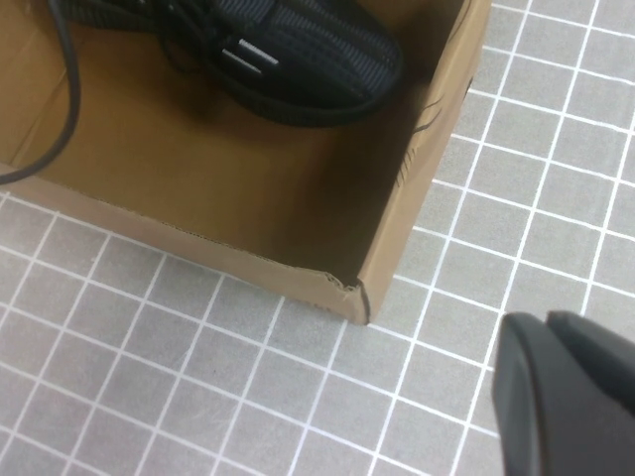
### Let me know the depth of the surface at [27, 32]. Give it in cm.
45.4 cm

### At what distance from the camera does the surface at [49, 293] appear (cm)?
45.1 cm

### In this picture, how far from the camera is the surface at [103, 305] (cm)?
44.3 cm

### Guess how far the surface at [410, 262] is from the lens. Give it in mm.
426 mm

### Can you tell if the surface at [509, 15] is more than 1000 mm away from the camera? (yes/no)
No

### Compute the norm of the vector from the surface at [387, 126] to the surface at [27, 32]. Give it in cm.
28.1 cm

